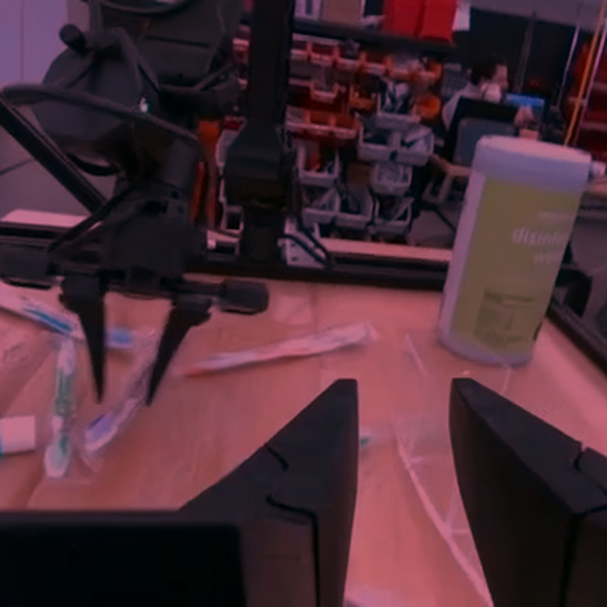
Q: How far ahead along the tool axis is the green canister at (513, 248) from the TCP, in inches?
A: 15.6 in along the approach axis.
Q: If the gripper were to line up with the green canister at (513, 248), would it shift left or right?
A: Easy: right.
